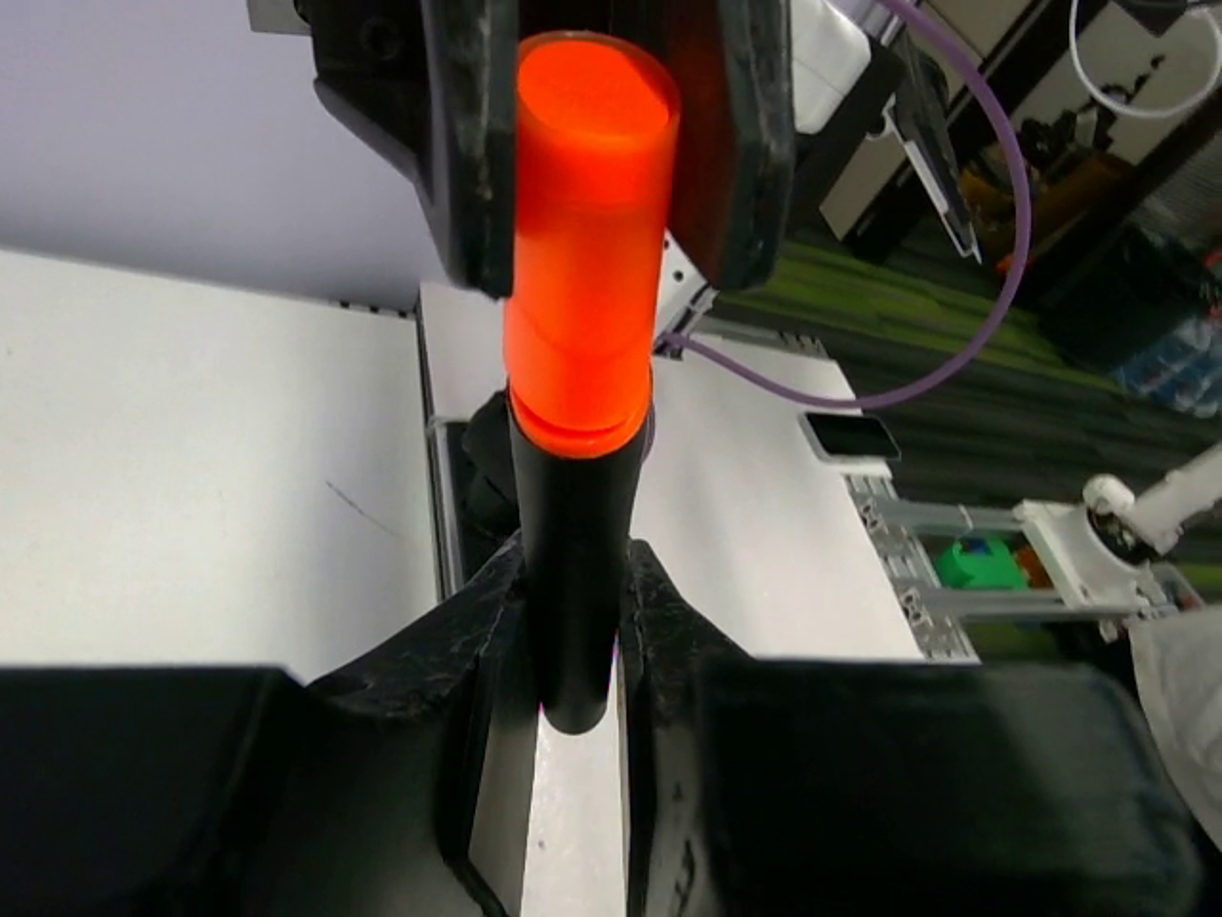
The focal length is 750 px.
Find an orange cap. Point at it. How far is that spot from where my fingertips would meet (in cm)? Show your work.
Where the fingertips would meet: at (580, 549), depth ≈ 14.9 cm
Orange cap: at (596, 100), depth ≈ 6.3 cm
Ahead = object depth - fingertip depth = 6.3 - 14.9 = -8.6 cm
Right of the fingertips ≈ 0.5 cm
Down from the fingertips ≈ -4.8 cm
Straight-line distance = √(ahead² + right² + down²) = √((-8.6)² + 0.5² + (-4.8)²) = 9.9 cm
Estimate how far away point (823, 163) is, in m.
0.429
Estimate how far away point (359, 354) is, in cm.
71.8
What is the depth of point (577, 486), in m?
0.090
